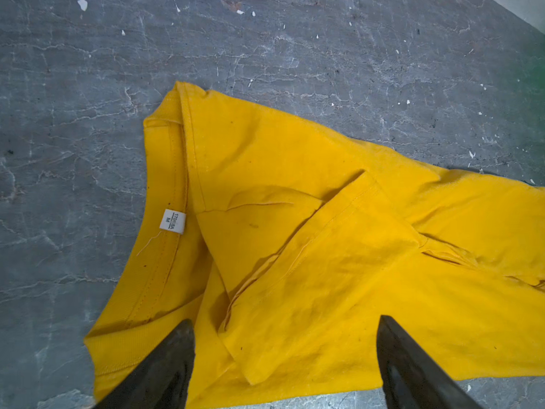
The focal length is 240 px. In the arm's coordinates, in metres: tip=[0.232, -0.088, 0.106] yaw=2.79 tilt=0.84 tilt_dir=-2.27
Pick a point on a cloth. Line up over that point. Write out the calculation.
Cloth: pixel (334, 232)
Spot straight below the gripper: (244, 309)
Error right in the image ≈ 0.075 m
Error up in the image ≈ 0.054 m
Image right, in the arm's axes = (cos(yaw), sin(yaw)) = (cos(2.79), sin(2.79)) = (-0.939, 0.344)
Image up, in the arm's axes = (-sin(yaw), cos(yaw)) = (-0.344, -0.939)
Move = error right × image right + error up × image up = 0.075 × (-0.939, 0.344) + 0.054 × (-0.344, -0.939) = (-0.089, -0.025) m
New position = tip + move = (0.232, -0.088) + (-0.089, -0.025) = (0.143, -0.113) m
Length of the move = √((-0.089)² + (-0.025)²) = 0.092 m
Lined up already (within 0.02 m)? 0.092 ≥ 0.02, so no
